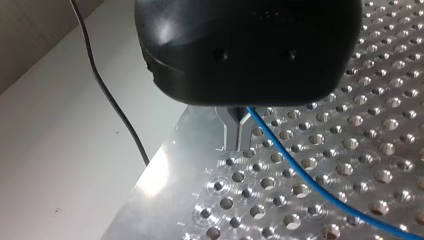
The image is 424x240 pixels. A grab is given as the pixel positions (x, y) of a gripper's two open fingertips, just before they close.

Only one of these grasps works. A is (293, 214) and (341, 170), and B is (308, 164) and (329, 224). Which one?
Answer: A

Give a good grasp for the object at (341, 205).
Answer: [[285, 192], [314, 155]]

